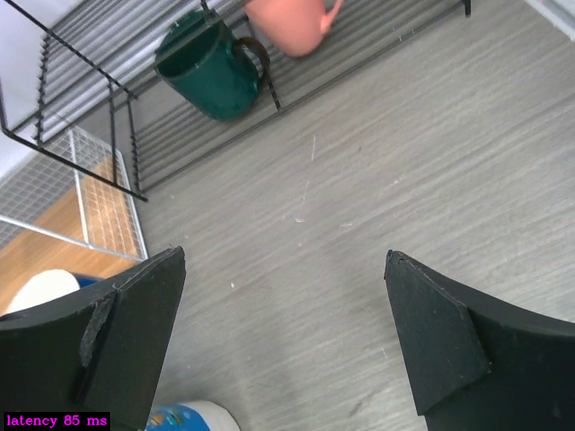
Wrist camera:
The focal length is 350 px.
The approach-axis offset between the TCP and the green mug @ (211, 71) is 24.8 cm.
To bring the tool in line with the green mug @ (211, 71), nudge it left.
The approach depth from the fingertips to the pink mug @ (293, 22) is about 28.8 cm.
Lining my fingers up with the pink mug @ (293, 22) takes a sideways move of 0.6 cm to the right.
